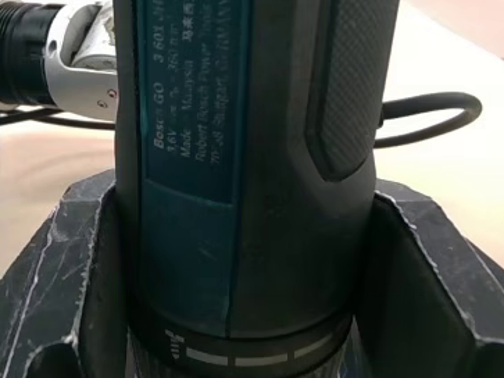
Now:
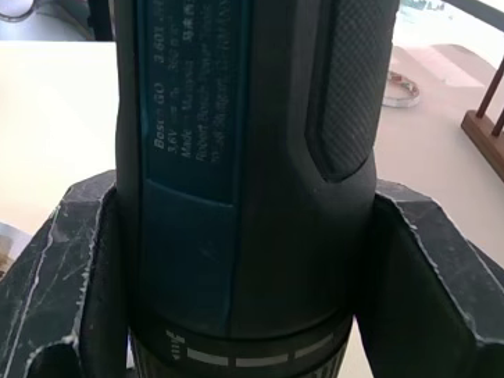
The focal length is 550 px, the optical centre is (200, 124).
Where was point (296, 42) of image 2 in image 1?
on the gripper
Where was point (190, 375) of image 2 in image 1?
on the gripper
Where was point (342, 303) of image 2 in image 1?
on the gripper
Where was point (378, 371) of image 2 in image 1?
on the gripper
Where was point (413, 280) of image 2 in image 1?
on the gripper
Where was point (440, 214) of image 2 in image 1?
on the gripper
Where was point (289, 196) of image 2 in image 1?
on the gripper
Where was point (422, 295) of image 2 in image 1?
on the gripper
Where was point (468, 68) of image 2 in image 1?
out of view
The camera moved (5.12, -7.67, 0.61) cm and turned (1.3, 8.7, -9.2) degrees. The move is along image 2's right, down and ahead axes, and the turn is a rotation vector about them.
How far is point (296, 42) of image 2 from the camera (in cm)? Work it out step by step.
In image 1: it moves with the camera, so can't triangulate
Estimated depth ≈ 6.0 cm
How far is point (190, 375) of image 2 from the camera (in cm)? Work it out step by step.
In image 1: it moves with the camera, so can't triangulate
Estimated depth ≈ 8.0 cm
